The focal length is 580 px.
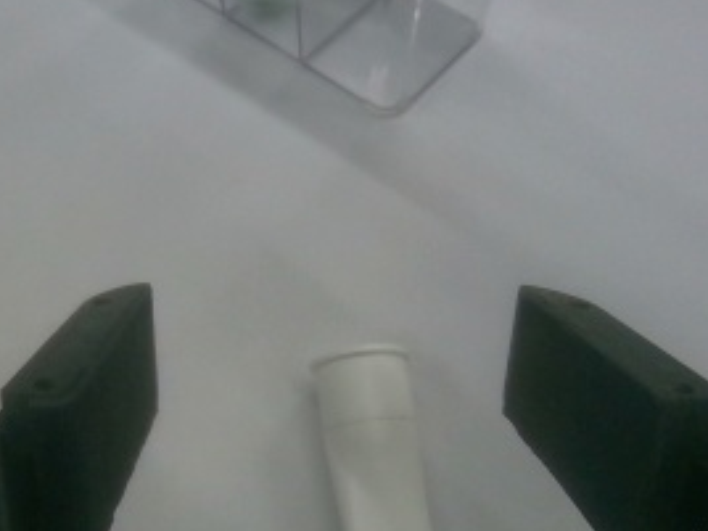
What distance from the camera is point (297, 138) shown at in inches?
8.15

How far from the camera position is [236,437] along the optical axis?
160mm

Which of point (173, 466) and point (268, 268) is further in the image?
point (268, 268)

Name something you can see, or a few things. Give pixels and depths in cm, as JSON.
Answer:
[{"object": "white cylindrical tube", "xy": [376, 468], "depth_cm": 13.6}]

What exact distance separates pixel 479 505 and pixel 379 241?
8.3 cm

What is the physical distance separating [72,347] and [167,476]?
0.314 ft

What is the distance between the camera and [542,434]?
0.302ft

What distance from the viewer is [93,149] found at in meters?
0.202

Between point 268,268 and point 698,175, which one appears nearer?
point 268,268

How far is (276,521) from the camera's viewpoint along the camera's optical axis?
5.93 inches

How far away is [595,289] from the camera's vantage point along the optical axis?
0.186m

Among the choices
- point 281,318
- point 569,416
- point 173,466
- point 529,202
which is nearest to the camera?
point 569,416

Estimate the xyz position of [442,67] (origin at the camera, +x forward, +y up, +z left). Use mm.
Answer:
(221, 74, -32)

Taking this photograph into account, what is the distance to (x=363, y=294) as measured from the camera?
0.595 feet

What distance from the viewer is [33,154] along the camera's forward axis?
0.655ft

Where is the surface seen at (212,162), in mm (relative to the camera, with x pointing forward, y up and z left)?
(201, 37, 51)

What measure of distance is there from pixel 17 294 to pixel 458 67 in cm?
17.7
